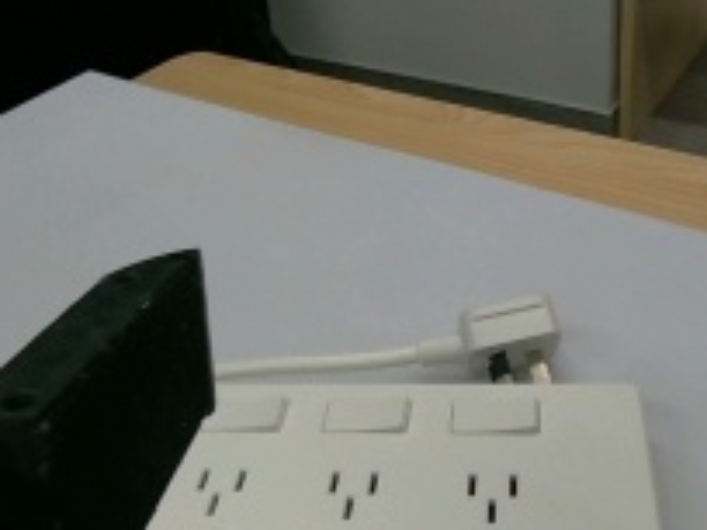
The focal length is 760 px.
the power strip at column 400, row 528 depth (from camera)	22.5 centimetres
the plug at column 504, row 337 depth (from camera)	27.0 centimetres
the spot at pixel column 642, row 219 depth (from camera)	35.6 centimetres
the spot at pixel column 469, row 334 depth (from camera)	27.5 centimetres
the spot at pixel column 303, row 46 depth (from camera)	179.8 centimetres
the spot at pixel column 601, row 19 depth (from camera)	139.4 centimetres
